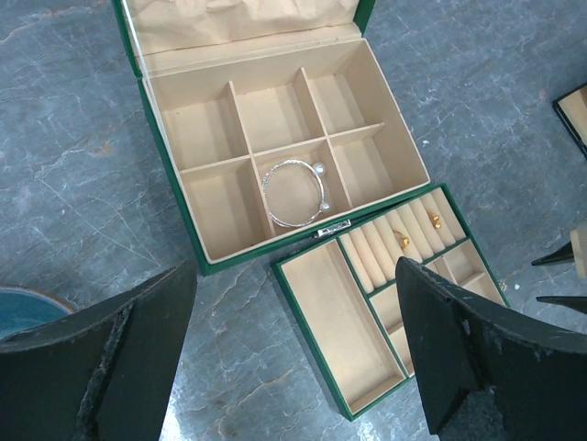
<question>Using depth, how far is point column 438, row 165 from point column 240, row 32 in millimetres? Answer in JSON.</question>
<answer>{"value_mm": 269}</answer>
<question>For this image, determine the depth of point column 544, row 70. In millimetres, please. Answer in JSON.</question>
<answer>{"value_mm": 527}</answer>
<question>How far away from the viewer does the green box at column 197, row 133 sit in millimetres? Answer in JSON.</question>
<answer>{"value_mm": 355}</answer>
